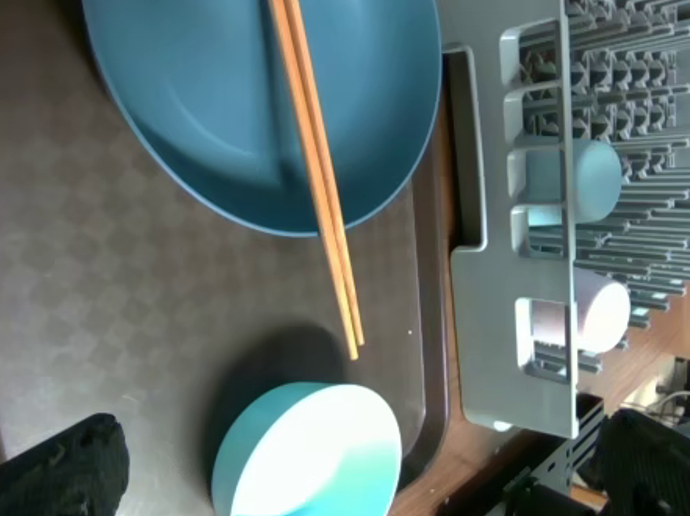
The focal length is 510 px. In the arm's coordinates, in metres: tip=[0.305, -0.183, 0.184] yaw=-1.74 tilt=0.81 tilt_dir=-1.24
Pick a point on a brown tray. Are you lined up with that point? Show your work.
Brown tray: at (110, 304)
Going straight down, the gripper lands at: (78, 298)
Offset right in the image ≈ 0.014 m
Offset up in the image ≈ -0.004 m
Image right, in the arm's axes = (cos(yaw), sin(yaw)) = (cos(-1.74), sin(-1.74)) = (-0.168, -0.986)
Image up, in the arm's axes = (-sin(yaw), cos(yaw)) = (0.986, -0.168)
Move = offset right × image right + offset up × image up = 0.014 × (-0.168, -0.986) + (-0.004) × (0.986, -0.168) = (-0.006, -0.013) m
Target = tip + move = (0.305, -0.183) + (-0.006, -0.013) = (0.299, -0.196) m
Distance to move = √((-0.006)² + (-0.013)²) = 0.014 m
Lined up (within 0.02 m)? 0.014 < 0.02, so yes
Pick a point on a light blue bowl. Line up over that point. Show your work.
Light blue bowl: at (179, 28)
Going straight down, the gripper lands at: (78, 298)
Offset right in the image ≈ 0.050 m
Offset up in the image ≈ 0.131 m
Image right, in the arm's axes = (cos(yaw), sin(yaw)) = (cos(-1.74), sin(-1.74)) = (-0.168, -0.986)
Image up, in the arm's axes = (-sin(yaw), cos(yaw)) = (0.986, -0.168)
Move = offset right × image right + offset up × image up = 0.050 × (-0.168, -0.986) + 0.131 × (0.986, -0.168) = (0.121, -0.071) m
Target = tip + move = (0.305, -0.183) + (0.121, -0.071) = (0.426, -0.254) m
Distance to move = √(0.121² + (-0.071)²) = 0.140 m
Lined up already (within 0.02 m)? 0.140 ≥ 0.02, so no
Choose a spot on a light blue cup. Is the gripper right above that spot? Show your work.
Light blue cup: at (309, 458)
Going straight down, the gripper lands at: (78, 298)
Offset right in the image ≈ 0.131 m
Offset up in the image ≈ -0.122 m
Image right, in the arm's axes = (cos(yaw), sin(yaw)) = (cos(-1.74), sin(-1.74)) = (-0.168, -0.986)
Image up, in the arm's axes = (-sin(yaw), cos(yaw)) = (0.986, -0.168)
Move = offset right × image right + offset up × image up = 0.131 × (-0.168, -0.986) + (-0.122) × (0.986, -0.168) = (-0.142, -0.109) m
Target = tip + move = (0.305, -0.183) + (-0.142, -0.109) = (0.163, -0.292) m
Distance to move = √((-0.142)² + (-0.109)²) = 0.179 m
Lined up (within 0.02 m)? 0.179 ≥ 0.02, so no
